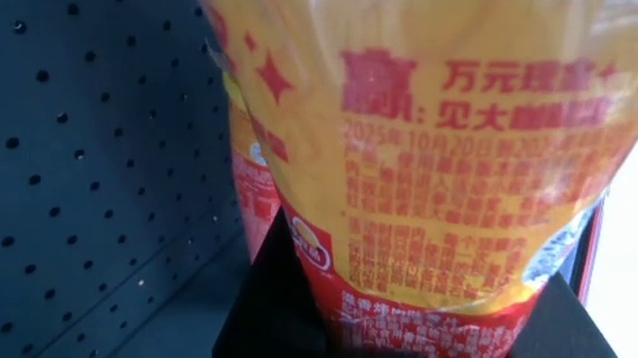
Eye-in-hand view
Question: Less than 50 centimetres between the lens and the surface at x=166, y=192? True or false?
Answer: true

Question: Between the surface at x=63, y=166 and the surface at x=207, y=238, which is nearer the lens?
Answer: the surface at x=63, y=166

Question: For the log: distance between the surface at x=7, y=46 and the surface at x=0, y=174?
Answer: 6.0 centimetres

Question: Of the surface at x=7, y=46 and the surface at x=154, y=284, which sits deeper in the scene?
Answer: the surface at x=154, y=284

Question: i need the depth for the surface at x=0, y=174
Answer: 21.7 centimetres

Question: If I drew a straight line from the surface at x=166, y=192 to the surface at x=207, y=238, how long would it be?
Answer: 7.0 centimetres

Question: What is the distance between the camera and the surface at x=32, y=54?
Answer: 20.9 centimetres

